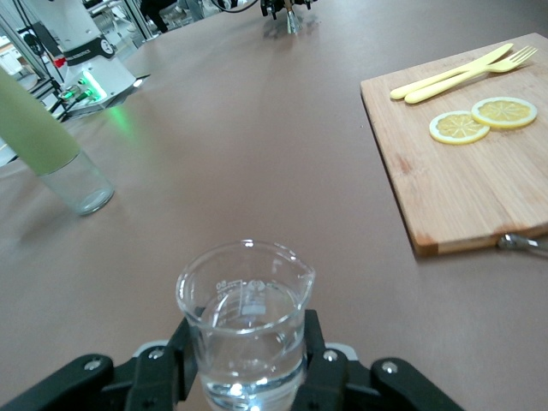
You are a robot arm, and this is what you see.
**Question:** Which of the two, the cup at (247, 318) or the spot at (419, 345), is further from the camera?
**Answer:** The spot at (419, 345) is more distant.

